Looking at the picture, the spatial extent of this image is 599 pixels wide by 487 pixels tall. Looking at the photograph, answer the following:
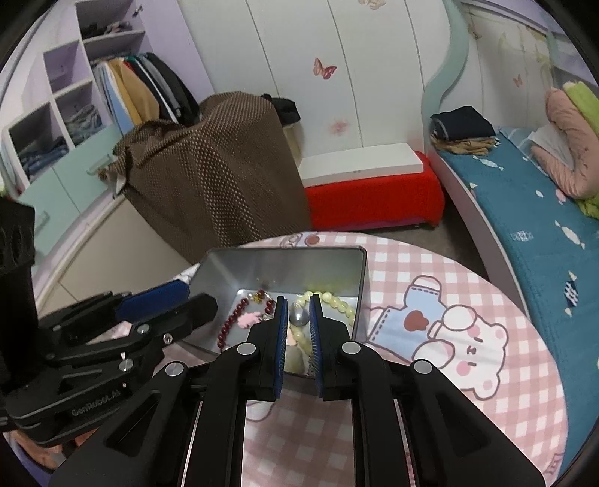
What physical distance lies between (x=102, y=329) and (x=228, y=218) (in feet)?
2.001

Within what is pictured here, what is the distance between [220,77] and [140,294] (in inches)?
54.78

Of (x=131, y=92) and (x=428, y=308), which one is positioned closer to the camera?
(x=428, y=308)

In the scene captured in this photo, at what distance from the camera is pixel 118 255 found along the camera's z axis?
67.8 centimetres

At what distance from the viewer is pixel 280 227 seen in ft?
2.866

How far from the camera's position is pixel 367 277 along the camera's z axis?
15.2 cm

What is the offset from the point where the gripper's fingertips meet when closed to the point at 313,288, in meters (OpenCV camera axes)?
(0.016, -0.001, 0.082)

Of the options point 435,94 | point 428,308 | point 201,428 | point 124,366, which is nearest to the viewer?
point 201,428

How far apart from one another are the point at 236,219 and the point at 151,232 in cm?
44.9

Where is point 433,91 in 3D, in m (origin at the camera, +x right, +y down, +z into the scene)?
(0.746, -0.849, 0.861)

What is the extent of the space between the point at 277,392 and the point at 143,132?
43.33 inches

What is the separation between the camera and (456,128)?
781 mm

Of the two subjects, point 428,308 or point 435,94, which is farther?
point 435,94

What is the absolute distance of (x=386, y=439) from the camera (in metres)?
0.040

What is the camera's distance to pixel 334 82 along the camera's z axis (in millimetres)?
986

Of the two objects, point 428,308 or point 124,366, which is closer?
point 124,366

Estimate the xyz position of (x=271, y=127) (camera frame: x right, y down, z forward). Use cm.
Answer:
(-9.3, -48.4, 82.9)

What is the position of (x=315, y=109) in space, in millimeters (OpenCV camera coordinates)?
(114, -780, 1119)

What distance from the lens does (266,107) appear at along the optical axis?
808mm

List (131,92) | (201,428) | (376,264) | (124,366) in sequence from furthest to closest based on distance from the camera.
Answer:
(131,92), (376,264), (124,366), (201,428)

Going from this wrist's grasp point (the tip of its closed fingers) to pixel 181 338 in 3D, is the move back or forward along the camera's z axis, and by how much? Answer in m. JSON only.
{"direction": "back", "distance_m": 0.024}

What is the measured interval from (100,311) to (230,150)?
25.00 inches

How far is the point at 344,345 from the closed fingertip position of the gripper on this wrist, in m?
0.053

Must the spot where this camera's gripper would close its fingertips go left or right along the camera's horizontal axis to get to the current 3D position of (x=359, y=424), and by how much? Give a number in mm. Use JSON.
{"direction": "right", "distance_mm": 17}

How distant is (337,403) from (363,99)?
4.340ft

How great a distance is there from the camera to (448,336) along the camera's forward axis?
0.150 metres

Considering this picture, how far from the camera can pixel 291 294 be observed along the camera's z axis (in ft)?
0.750
